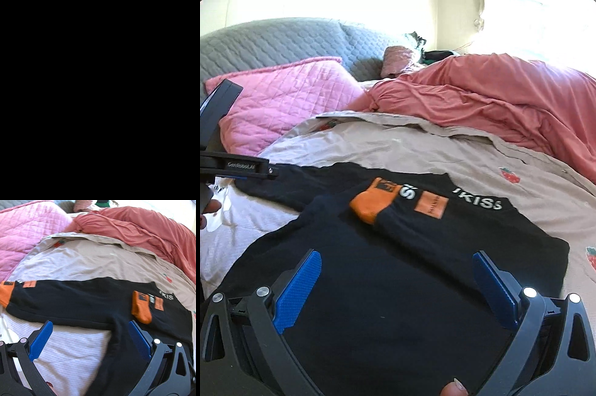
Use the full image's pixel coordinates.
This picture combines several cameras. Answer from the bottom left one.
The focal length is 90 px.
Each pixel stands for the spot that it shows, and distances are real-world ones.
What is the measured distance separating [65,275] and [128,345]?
250 millimetres

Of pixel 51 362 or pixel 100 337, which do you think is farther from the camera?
pixel 100 337

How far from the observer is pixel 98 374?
12.0cm

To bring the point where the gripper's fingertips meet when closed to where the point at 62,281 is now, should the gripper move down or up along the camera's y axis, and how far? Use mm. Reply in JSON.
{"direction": "up", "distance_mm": 79}

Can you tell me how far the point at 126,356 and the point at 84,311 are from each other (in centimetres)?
13.3

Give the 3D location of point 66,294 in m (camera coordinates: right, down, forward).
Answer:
(-0.078, -0.008, 0.221)

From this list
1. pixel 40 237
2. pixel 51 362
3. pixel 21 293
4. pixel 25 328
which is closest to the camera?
pixel 51 362

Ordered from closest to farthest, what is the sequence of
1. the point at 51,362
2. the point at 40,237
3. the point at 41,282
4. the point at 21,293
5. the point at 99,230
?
the point at 51,362
the point at 21,293
the point at 41,282
the point at 40,237
the point at 99,230

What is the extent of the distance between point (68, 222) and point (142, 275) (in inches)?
21.32

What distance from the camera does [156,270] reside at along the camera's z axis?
15.15 inches

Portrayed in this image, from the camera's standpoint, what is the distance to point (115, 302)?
0.760ft

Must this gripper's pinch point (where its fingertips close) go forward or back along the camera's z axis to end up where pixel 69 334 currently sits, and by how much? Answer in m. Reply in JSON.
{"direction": "forward", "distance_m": 0.041}

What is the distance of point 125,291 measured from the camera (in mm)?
258

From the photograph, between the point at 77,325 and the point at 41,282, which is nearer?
the point at 77,325

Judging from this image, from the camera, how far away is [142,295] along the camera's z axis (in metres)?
0.24

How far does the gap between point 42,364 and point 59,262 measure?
308mm

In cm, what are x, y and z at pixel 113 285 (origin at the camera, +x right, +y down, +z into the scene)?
(4.4, -3.4, 25.8)

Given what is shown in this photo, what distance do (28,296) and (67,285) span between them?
11.1cm

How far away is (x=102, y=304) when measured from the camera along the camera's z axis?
222mm

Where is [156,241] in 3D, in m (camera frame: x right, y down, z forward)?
(0.379, -0.351, 0.423)

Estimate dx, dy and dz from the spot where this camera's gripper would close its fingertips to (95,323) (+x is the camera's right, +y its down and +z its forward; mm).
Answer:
(7, 20, 59)

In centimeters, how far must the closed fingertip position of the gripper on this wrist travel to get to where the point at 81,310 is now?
7.5

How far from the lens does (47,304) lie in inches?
7.56

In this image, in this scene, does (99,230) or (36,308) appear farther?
(99,230)

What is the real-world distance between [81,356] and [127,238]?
0.56m

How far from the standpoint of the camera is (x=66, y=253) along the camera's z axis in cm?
32.3

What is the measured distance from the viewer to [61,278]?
0.843 ft
